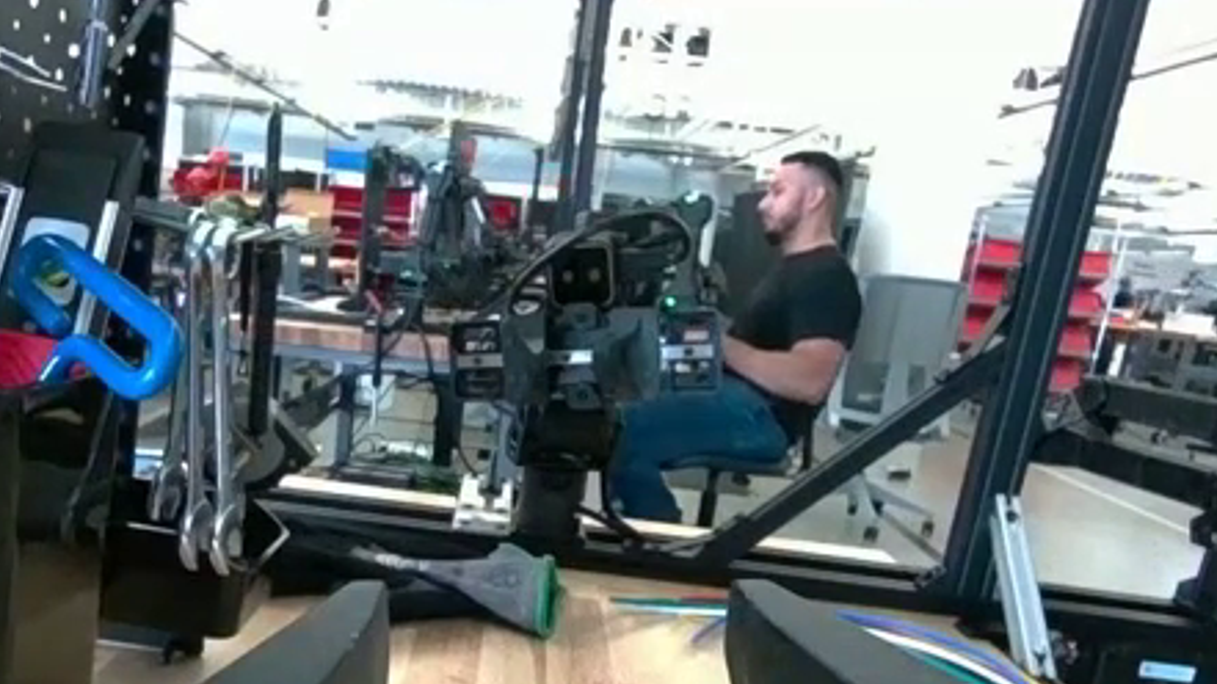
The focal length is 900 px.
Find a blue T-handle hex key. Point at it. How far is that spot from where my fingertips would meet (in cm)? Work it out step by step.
Where the fingertips would meet: pixel (571, 624), depth ≈ 11.0 cm
Blue T-handle hex key: pixel (51, 252), depth ≈ 30.9 cm
Forward = object depth − fingertip depth = 30.9 − 11.0 = 19.9 cm
Right of the fingertips ≈ -16.2 cm
Down from the fingertips ≈ -9.4 cm
Total distance = √(forward² + right² + down²) = √(19.9² + (-16.2)² + (-9.4)²) = 27.3 cm
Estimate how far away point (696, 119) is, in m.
4.448
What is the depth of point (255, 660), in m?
0.081
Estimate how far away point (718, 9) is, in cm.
433.7
